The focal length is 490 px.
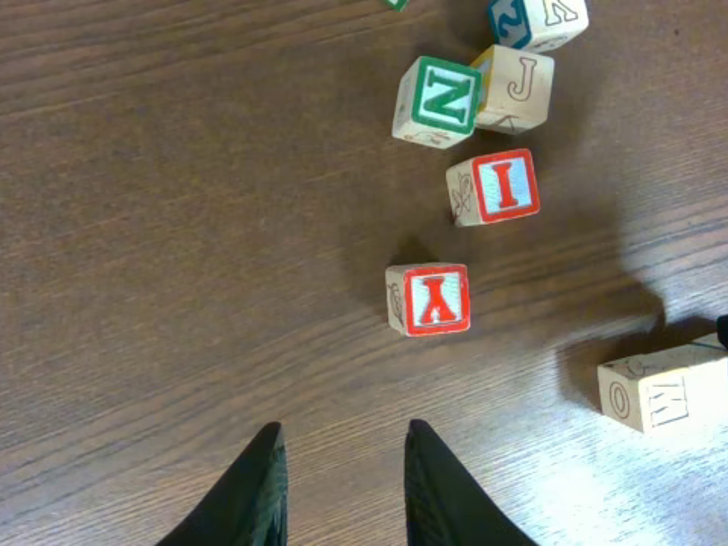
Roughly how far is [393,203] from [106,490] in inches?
7.59

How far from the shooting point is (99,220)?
0.720 feet

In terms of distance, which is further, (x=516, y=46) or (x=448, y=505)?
(x=516, y=46)

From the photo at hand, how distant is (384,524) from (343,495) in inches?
1.08

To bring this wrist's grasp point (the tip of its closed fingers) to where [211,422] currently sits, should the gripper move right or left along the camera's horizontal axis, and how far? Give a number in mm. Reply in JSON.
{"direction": "left", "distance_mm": 69}

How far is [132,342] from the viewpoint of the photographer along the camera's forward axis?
224 millimetres

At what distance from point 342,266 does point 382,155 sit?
59 millimetres

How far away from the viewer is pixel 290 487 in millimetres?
242

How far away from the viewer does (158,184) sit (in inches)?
8.82

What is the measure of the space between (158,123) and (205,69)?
0.110 feet

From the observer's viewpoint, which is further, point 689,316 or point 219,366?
point 689,316

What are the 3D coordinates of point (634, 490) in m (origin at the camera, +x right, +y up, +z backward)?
(0.155, -0.125, -0.284)

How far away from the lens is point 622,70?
0.894ft

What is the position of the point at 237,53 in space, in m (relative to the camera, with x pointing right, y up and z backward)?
(-0.060, 0.103, -0.229)

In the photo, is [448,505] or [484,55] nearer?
[448,505]

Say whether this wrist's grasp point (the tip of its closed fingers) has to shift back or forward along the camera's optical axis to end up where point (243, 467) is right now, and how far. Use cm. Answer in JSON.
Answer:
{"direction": "back", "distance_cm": 2.1}

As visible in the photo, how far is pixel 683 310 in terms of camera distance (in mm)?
285

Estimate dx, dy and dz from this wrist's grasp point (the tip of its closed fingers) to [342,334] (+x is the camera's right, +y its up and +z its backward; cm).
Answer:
(-0.8, 0.3, -14.9)

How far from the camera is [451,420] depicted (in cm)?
25.8

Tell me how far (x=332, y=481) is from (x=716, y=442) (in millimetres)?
229

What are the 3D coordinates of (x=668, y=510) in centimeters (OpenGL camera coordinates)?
(17.7, -13.9, -28.9)

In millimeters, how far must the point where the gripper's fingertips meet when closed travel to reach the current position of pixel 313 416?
154

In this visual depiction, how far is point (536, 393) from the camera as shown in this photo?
10.55 inches

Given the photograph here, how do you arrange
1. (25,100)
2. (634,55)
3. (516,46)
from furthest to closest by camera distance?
(634,55) → (516,46) → (25,100)

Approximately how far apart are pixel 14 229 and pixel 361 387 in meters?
0.175

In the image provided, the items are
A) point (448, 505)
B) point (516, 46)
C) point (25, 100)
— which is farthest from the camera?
point (516, 46)

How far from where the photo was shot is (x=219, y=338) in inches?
9.15
